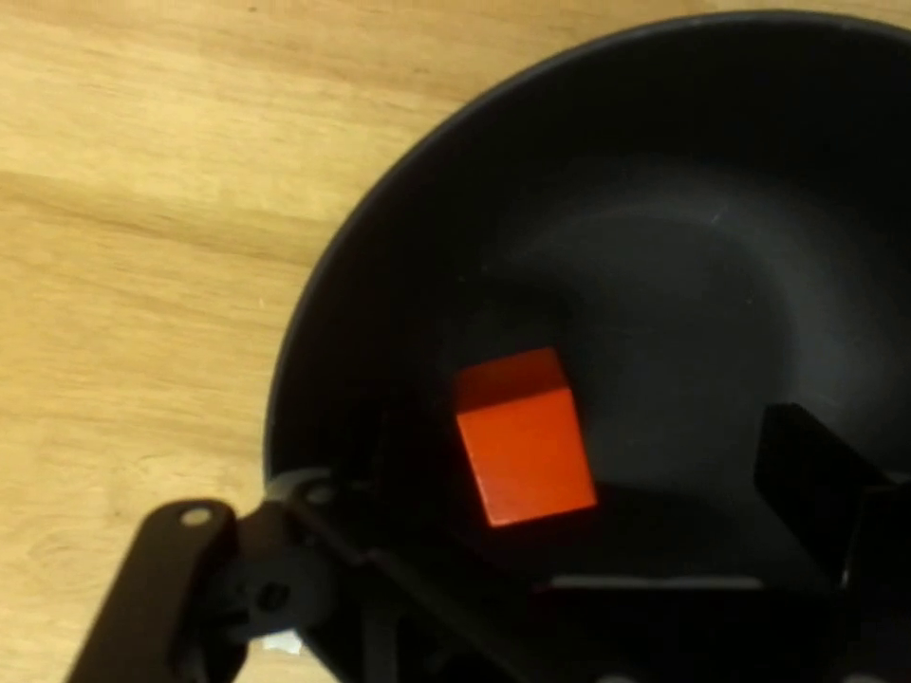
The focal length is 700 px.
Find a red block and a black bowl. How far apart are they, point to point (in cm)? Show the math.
Red block: at (529, 454), depth ≈ 16.7 cm
Black bowl: at (654, 284), depth ≈ 18.6 cm
Gap across the image ≈ 5.6 cm
Depth gap = 18.6 - 16.7 = 1.9 cm
Distance = √(gap across the image² + depth gap²) = √(5.6² + 1.9²) = 5.9 cm
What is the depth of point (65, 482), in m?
0.217
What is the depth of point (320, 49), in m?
0.174
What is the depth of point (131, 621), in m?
0.086
